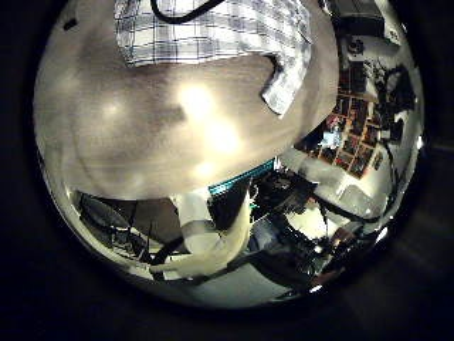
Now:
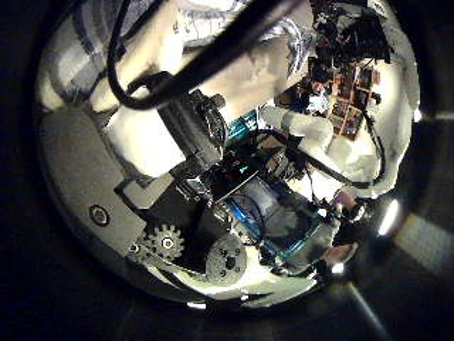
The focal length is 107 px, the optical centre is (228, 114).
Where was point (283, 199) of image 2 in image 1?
[282, 236]
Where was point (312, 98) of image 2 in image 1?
[326, 135]
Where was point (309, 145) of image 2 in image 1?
[323, 193]
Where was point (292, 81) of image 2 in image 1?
[315, 125]
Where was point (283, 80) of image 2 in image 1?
[307, 125]
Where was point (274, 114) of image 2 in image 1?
[293, 157]
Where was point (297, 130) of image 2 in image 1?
[313, 177]
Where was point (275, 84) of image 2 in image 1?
[301, 130]
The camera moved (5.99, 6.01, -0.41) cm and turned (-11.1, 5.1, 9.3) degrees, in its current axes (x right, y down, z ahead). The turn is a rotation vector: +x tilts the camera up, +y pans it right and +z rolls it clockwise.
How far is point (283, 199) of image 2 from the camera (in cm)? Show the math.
Match in image 1: (282, 236)
Lens distortion: too large to triangulate
Estimated depth ≈ 54.9 cm
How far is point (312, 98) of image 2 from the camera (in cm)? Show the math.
Match in image 1: (326, 135)
Lens distortion: too large to triangulate
Estimated depth ≈ 125.6 cm
